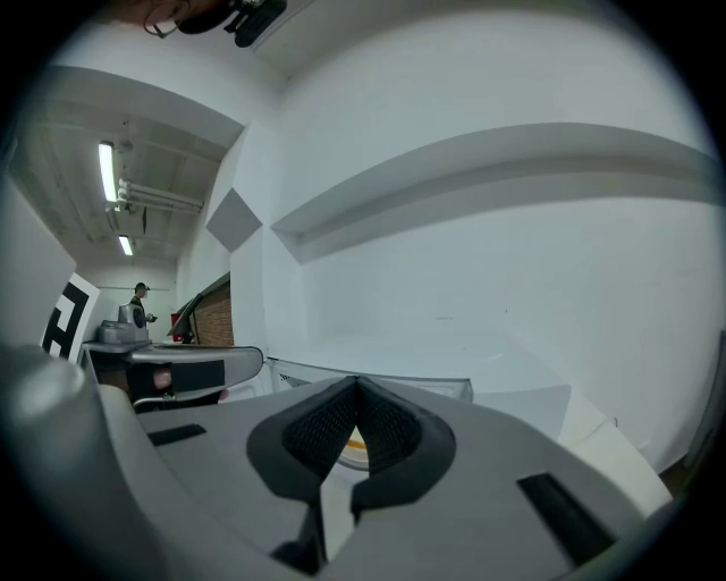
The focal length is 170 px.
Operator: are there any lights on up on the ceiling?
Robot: yes, there are
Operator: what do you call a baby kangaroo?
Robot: a joey
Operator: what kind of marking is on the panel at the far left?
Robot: it has a bold, blocky black and white pattern.
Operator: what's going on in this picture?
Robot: it's a fisheye view over a grey gripper with black fingers in a white-walled room, with a person standing in the background.
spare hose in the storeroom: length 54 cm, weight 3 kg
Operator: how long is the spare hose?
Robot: 54 cm
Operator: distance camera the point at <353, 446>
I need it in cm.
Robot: Close to 28.3cm.
